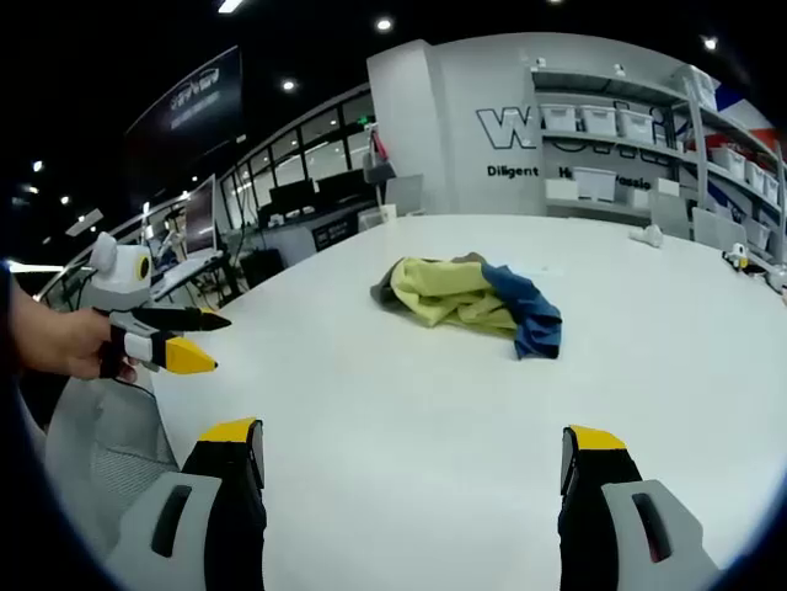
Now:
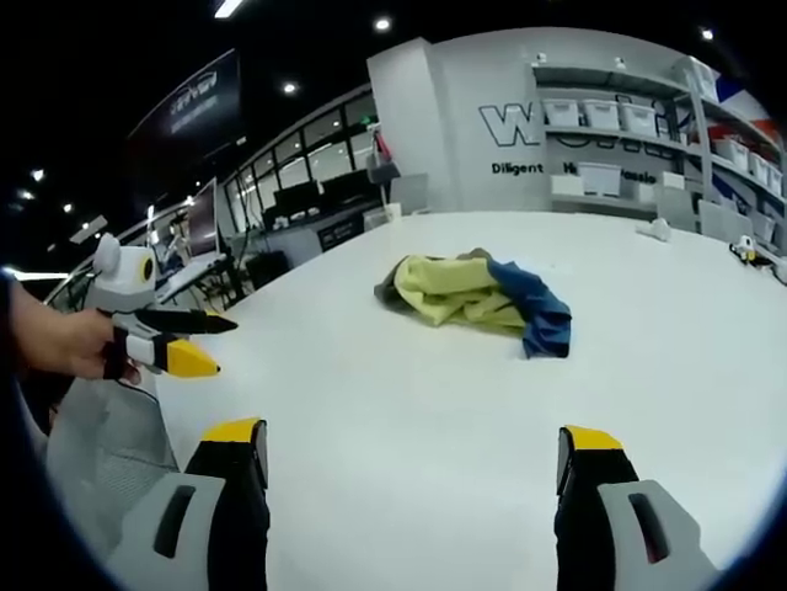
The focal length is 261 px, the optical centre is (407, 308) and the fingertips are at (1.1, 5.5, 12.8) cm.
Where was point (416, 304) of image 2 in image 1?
[412, 305]
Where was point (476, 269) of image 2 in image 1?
[470, 272]
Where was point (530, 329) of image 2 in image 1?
[522, 331]
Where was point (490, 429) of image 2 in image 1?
[484, 426]
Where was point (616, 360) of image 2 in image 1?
[606, 362]
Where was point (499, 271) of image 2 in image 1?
[493, 275]
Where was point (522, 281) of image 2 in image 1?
[515, 285]
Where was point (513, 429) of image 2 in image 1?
[507, 427]
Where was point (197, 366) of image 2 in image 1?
[195, 362]
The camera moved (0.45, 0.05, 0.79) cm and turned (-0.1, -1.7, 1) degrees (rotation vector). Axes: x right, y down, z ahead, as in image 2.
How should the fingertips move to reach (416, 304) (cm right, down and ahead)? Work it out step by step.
In image 1: (412, 305)
Lens distortion: small
Without the rotation = (412, 305) rotated by (0.1, 1.7, -1) degrees = (420, 304)
Shift in x = 420 - 416 = 4 px, too small to triangulate
Estimated depth ≈ 35.9 cm
Right of the camera = (x - centre x) * depth / focal length = (416 - 407) * 35.9 / 261 = 1.2 cm
Down from the camera = (y - centre y) * depth / focal length = (304 - 308) * 35.9 / 261 = -0.6 cm
Offset = (right, down, depth) - fingertips = (1.2, -0.6, 35.9) - (1.1, 5.5, 12.8) = (0.1, -6.1, 23.1) cm
If I closed now, would that point be between the fingertips? no
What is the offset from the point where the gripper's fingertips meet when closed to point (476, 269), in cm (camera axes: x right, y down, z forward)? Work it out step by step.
In image 1: (470, 272)
Lens distortion: small
Without the rotation = (470, 272) rotated by (0.1, 1.7, -1) degrees = (478, 270)
Shift in x = 478 - 476 = 2 px, too small to triangulate
Estimated depth ≈ 29.3 cm
Right of the camera ≈ 7.9 cm
Down from the camera ≈ -4.6 cm
Offset = (right, down, depth) - fingertips = (7.9, -4.6, 29.3) - (1.1, 5.5, 12.8) = (6.8, -10.1, 16.5) cm
If I closed now, would that point be between the fingertips? no
